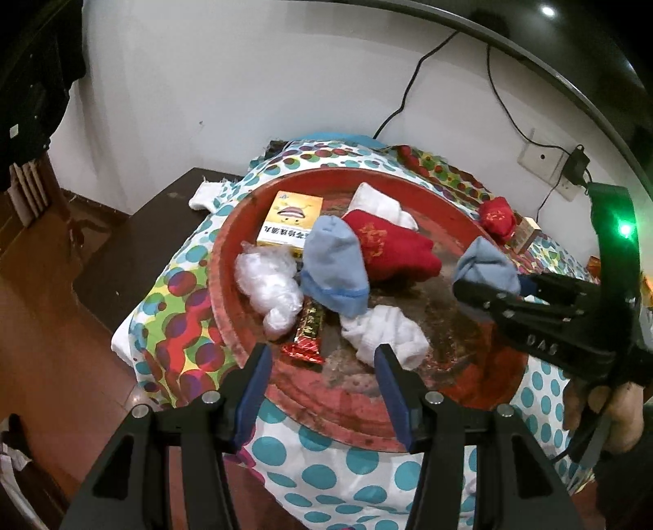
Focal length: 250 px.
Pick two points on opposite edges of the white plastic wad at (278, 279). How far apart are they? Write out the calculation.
True size ~ 4.4 cm
Endpoints: (248, 298), (296, 269)
Size in the image = sqrt((296 - 248)**2 + (298 - 269)**2) = 56 px
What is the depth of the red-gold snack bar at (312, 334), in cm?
19.2
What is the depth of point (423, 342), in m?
0.170
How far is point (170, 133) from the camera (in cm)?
55.2
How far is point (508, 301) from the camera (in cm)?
13.0
